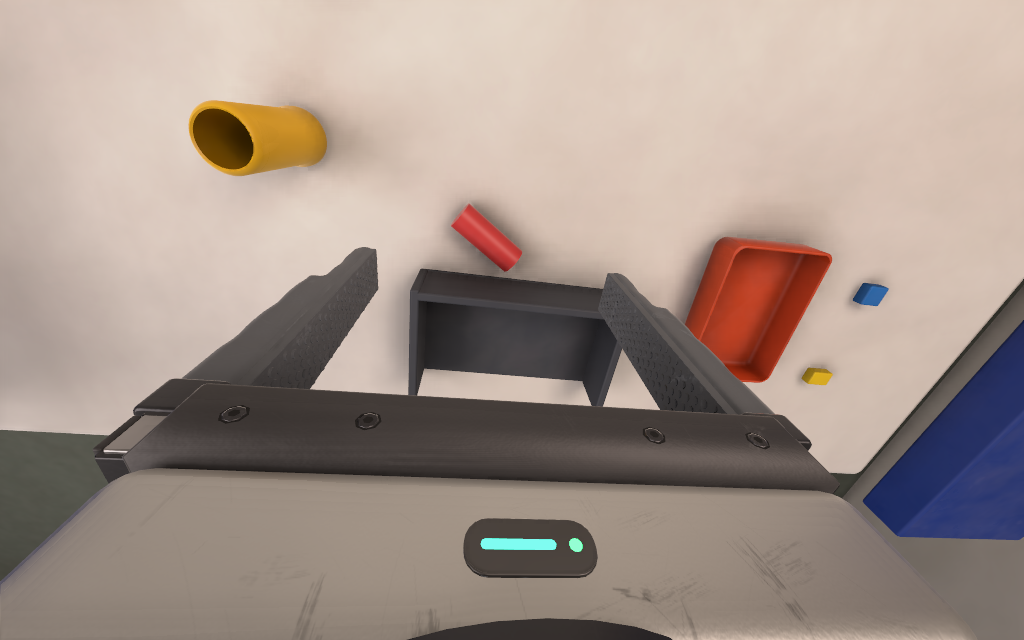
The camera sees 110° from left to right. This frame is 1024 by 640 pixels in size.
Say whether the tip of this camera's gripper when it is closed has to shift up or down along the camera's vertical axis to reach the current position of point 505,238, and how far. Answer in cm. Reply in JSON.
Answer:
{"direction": "up", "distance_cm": 5.1}

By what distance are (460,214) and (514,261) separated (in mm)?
62

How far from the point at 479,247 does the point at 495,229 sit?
0.070 ft

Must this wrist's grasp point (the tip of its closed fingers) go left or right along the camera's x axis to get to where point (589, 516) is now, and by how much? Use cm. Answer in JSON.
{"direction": "right", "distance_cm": 2.3}

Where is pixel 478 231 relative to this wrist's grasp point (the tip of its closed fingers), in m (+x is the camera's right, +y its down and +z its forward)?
(-0.019, -0.054, 0.106)

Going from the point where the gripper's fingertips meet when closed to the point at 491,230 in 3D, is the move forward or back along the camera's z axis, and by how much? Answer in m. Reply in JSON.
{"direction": "forward", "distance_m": 0.111}

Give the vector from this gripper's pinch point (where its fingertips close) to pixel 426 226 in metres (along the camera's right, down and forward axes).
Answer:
(-0.069, -0.064, 0.126)

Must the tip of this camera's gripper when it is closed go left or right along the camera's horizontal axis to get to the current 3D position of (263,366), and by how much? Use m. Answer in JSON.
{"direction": "left", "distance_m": 0.057}

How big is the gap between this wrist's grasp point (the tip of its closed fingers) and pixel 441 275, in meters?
0.152

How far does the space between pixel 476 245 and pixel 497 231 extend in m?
0.023

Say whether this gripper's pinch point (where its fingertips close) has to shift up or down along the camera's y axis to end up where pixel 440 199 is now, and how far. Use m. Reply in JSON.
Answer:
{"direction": "up", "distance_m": 0.085}

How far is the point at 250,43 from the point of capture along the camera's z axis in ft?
0.866

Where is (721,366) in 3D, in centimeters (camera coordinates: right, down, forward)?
(7.4, 1.6, 12.8)

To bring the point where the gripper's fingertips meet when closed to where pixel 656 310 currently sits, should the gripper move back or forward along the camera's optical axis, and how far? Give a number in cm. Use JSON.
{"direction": "back", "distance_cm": 4.1}

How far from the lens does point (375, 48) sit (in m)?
0.270

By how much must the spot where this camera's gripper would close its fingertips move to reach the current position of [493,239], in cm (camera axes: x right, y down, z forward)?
(-0.6, -4.9, 11.1)

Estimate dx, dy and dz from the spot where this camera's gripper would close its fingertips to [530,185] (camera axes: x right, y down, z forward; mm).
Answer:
(27, -98, 115)

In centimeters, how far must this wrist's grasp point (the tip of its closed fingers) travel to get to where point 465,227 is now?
12.2

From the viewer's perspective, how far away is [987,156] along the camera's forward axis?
1.103ft

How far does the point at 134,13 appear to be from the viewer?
25.2 cm
